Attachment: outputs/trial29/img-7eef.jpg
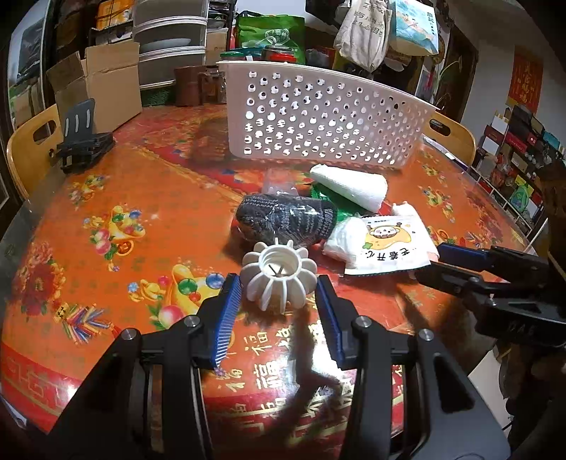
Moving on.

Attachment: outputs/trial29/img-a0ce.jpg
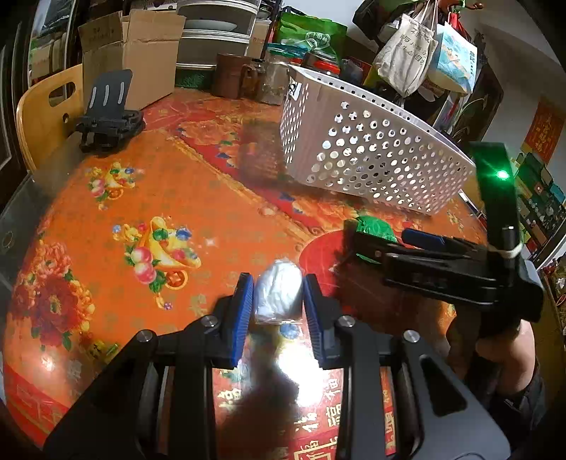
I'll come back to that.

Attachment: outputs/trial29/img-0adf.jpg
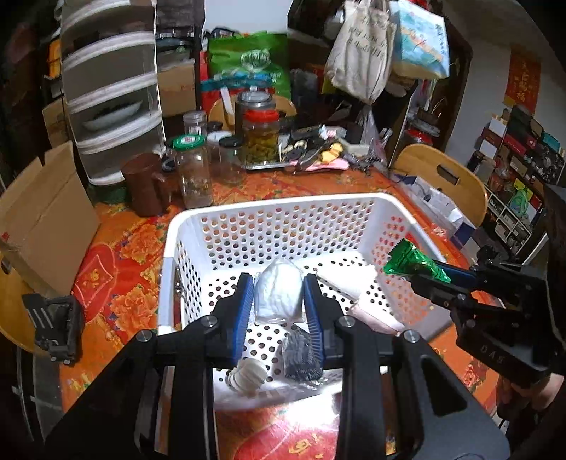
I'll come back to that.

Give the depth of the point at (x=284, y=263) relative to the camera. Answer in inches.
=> approximately 4.8 inches
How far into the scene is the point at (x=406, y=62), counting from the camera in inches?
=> approximately 19.6 inches
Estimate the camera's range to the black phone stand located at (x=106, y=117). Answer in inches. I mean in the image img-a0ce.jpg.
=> approximately 7.4 inches
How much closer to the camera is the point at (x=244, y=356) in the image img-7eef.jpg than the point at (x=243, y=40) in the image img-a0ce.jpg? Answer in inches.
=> 12.8 inches
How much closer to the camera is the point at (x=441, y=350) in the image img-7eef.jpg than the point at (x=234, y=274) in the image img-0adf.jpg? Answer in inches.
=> 10.4 inches
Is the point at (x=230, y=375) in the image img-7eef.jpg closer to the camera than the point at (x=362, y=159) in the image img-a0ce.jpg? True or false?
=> true
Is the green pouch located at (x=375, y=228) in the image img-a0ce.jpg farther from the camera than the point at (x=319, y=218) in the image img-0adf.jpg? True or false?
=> false
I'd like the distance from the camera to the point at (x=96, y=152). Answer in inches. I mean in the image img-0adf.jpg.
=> approximately 12.6 inches
